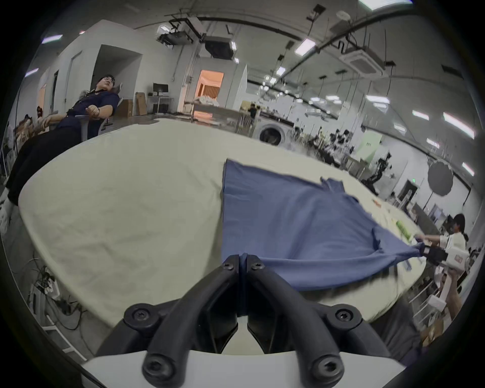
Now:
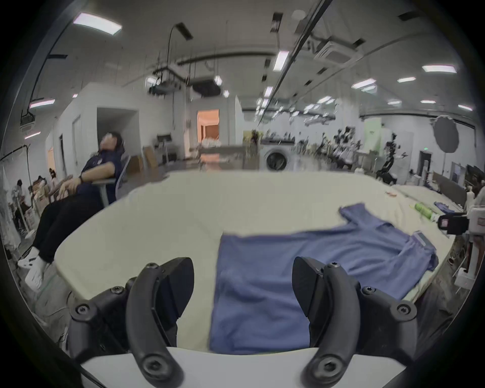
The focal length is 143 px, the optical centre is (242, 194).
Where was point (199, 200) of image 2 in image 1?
[188, 147]
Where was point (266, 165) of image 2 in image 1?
[259, 137]
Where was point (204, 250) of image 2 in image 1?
[188, 197]
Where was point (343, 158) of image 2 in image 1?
[333, 156]
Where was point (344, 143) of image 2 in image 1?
[338, 143]
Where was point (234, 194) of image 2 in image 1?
[227, 150]
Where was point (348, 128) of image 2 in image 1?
[347, 131]
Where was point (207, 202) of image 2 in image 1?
[197, 150]
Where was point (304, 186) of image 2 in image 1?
[299, 165]
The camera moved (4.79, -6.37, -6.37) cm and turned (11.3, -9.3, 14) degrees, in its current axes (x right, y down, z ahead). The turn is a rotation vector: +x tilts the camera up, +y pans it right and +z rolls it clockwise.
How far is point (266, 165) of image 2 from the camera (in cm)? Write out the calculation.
In image 1: (259, 137)
Lens distortion: small
Without the rotation = (259, 137) rotated by (-11.3, 9.3, -14) degrees = (271, 161)
Parallax in x = 271 − 266 = 5 px, too small to triangulate
Depth ≈ 233.6 cm
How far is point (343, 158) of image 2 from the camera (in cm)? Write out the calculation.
In image 1: (333, 156)
Lens distortion: too large to triangulate
Depth ≈ 427.3 cm
